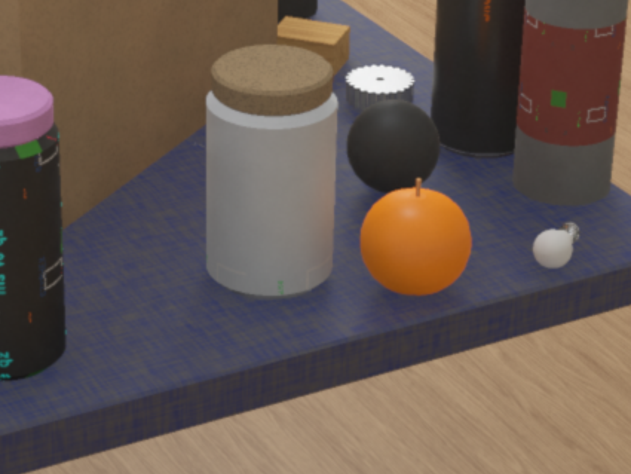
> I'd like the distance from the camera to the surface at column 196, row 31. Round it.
4 feet
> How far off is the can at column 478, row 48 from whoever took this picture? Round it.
4 feet
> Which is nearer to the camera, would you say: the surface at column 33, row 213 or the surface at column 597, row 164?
the surface at column 33, row 213
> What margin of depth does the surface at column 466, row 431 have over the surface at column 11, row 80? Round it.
4 feet
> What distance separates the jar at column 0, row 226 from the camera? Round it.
3 feet
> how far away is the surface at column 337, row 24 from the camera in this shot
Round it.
5 feet
